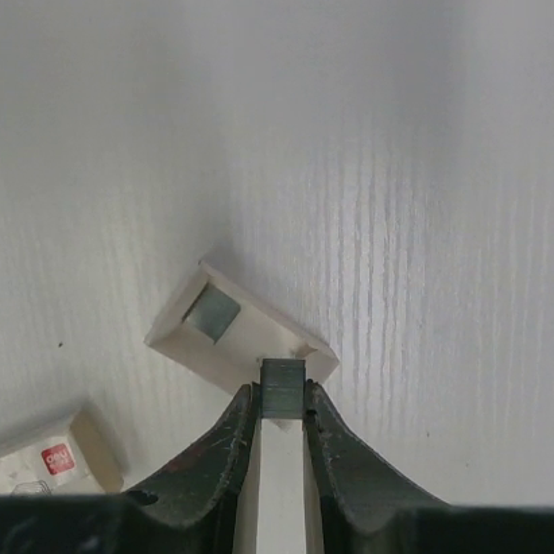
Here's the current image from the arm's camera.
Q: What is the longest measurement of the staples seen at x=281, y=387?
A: ~17 mm
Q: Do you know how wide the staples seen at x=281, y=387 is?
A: ~12 mm
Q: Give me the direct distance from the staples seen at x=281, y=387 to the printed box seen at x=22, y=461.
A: ~87 mm
